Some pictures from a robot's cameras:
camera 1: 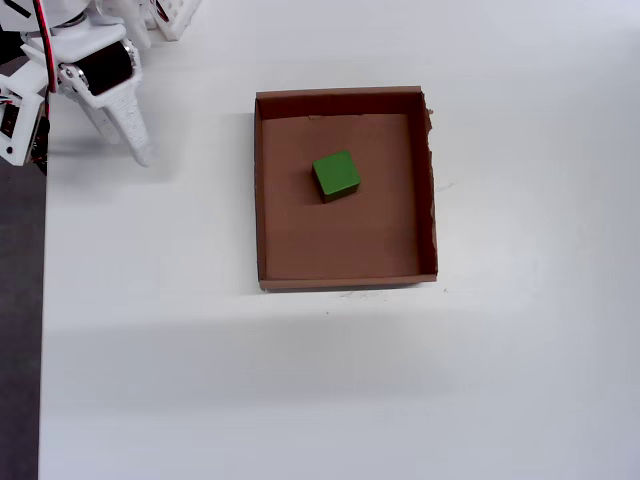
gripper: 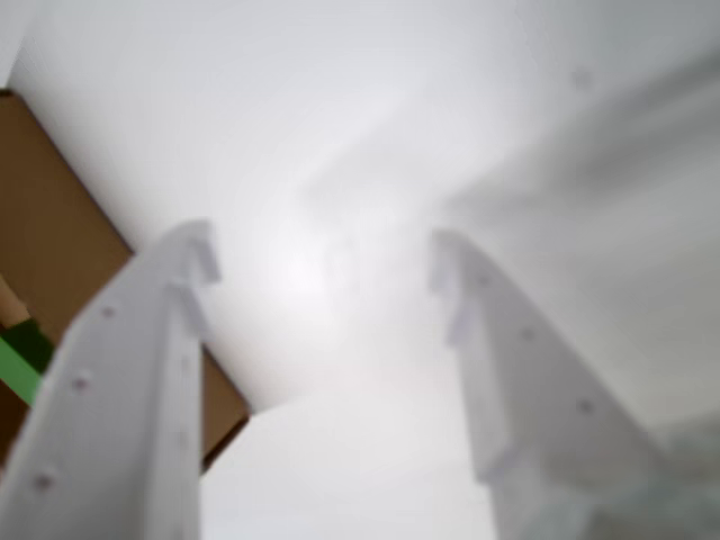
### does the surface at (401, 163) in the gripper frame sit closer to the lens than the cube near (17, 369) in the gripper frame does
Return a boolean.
true

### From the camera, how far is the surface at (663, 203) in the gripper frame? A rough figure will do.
14 cm

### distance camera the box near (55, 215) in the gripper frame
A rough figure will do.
20 cm

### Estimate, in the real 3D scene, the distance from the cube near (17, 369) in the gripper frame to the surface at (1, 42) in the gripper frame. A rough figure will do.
7 cm

